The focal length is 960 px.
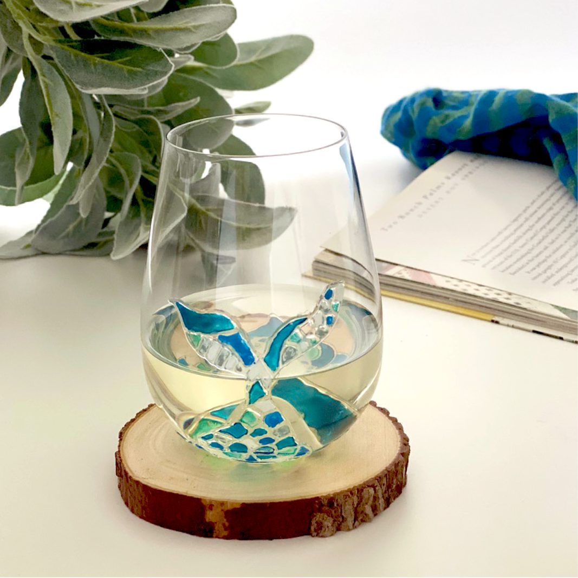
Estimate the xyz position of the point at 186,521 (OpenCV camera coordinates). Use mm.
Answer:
(-56, 126, 519)

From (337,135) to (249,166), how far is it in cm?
7

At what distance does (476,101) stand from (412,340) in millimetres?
416

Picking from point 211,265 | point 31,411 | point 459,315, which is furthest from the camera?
point 459,315

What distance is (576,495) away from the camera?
1.84 ft

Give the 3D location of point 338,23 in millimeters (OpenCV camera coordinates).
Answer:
(77, -415, 1497)

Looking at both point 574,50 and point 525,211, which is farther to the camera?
point 574,50

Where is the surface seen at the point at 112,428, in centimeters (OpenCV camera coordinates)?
(-12, 9, 63)

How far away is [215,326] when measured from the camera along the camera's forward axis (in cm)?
50

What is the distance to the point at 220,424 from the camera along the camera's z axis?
1.64 ft

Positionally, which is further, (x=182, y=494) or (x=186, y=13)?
(x=186, y=13)

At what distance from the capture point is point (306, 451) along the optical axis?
0.52 metres

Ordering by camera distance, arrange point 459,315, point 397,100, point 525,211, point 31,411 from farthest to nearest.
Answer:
point 397,100, point 525,211, point 459,315, point 31,411

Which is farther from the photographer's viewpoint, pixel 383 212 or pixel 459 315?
pixel 383 212

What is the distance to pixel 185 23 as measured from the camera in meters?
0.71

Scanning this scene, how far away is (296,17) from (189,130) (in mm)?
1016

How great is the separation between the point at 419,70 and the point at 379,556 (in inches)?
41.8

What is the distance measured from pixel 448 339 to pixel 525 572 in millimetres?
290

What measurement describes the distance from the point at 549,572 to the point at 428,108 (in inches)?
28.2

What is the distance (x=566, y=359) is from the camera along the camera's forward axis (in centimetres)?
73

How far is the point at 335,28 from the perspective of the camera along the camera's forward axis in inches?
58.9

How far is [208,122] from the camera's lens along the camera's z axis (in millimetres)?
530

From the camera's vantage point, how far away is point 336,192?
0.51 metres
